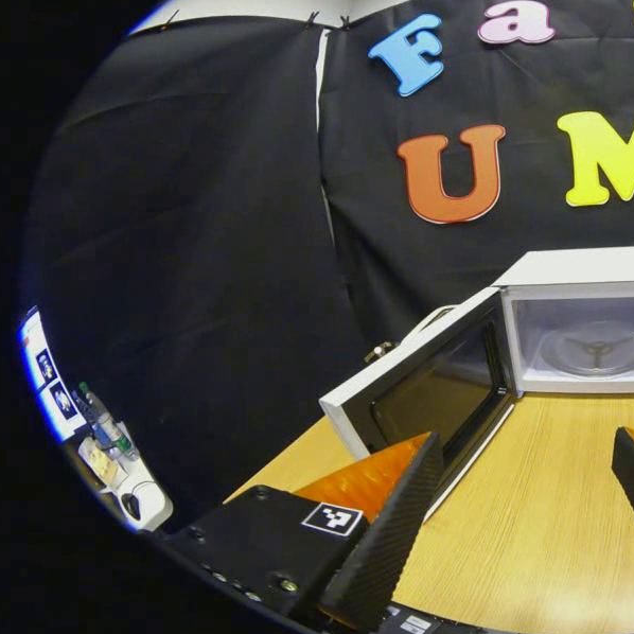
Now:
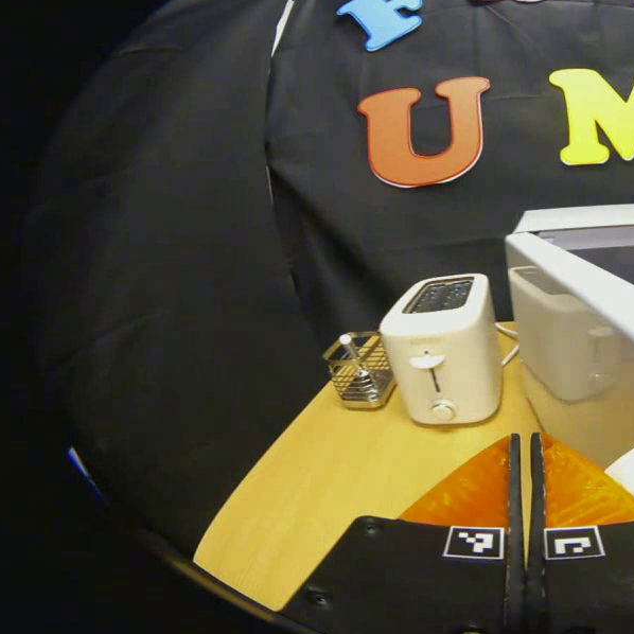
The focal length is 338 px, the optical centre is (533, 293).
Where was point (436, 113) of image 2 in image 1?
[461, 159]
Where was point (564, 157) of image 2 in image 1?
[569, 199]
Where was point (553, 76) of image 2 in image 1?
[561, 121]
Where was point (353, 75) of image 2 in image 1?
[391, 118]
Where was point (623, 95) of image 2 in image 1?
[625, 137]
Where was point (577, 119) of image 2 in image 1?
[581, 162]
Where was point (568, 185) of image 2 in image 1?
[573, 224]
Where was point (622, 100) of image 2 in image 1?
[624, 141]
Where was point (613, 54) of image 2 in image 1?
[616, 92]
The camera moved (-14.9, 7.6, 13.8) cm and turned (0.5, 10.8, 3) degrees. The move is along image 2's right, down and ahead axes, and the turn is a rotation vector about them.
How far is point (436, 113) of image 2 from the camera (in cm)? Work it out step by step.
In image 1: (461, 159)
Lens distortion: too large to triangulate
Depth by eye ≈ 64.5 cm
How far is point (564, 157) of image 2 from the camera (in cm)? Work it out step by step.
In image 1: (569, 199)
Lens distortion: too large to triangulate
Depth by eye ≈ 70.7 cm
